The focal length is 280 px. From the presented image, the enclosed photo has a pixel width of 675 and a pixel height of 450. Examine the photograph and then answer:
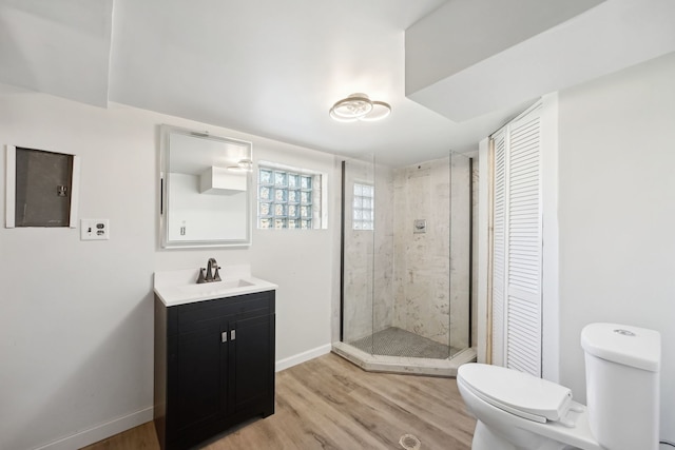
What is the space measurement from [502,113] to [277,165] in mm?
1869

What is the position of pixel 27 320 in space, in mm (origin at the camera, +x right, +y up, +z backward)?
(-1731, -537, -1561)

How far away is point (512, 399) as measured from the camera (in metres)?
1.29

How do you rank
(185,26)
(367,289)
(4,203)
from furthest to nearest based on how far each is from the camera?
(367,289) > (4,203) > (185,26)

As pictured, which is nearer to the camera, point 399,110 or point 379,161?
point 399,110

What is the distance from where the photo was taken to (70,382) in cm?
167

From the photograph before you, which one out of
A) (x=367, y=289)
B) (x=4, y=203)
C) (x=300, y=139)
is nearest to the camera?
(x=4, y=203)

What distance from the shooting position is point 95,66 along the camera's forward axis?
1296 mm

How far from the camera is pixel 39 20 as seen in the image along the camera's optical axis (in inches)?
39.1

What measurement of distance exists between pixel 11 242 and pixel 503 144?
10.5 feet

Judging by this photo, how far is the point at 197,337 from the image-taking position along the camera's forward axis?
1.70 metres

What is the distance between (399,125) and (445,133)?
45 cm

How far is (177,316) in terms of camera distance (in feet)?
5.35

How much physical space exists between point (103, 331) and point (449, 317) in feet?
9.37

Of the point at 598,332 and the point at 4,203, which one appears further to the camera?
the point at 4,203

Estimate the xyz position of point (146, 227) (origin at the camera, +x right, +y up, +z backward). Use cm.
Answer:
(-133, -1, -193)

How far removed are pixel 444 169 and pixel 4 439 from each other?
387 centimetres

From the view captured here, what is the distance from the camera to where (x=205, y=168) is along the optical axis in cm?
220

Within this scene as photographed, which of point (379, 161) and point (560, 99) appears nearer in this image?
point (560, 99)

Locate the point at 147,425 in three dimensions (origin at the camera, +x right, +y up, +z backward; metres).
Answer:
(-1.29, -1.35, -1.89)

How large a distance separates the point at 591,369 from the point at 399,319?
2.54m

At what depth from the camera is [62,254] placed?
5.43 ft

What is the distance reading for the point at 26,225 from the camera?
1.56m
